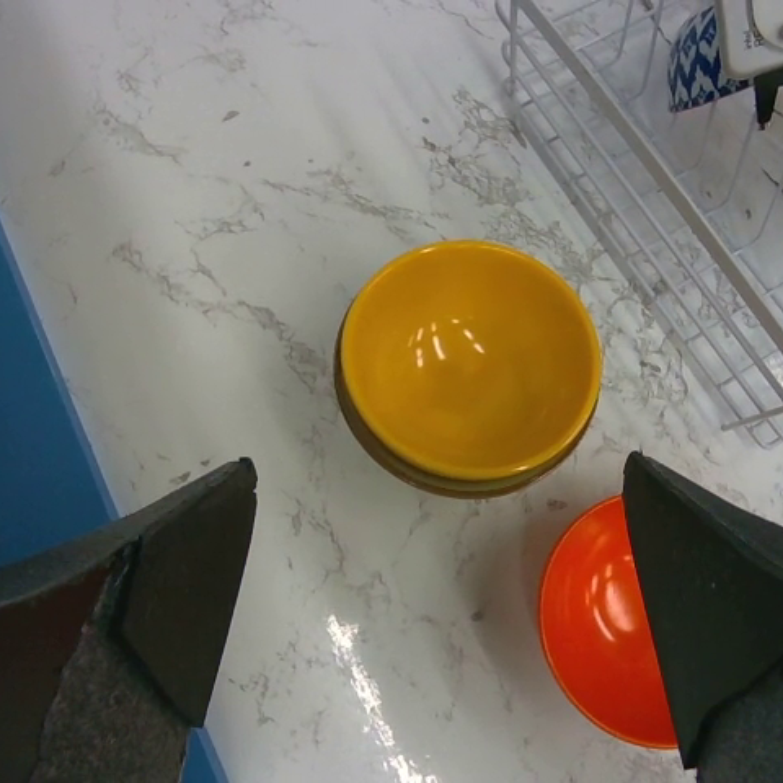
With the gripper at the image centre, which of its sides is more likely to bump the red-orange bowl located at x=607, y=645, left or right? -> Right.
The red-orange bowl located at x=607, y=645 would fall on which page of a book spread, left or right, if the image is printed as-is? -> Right.
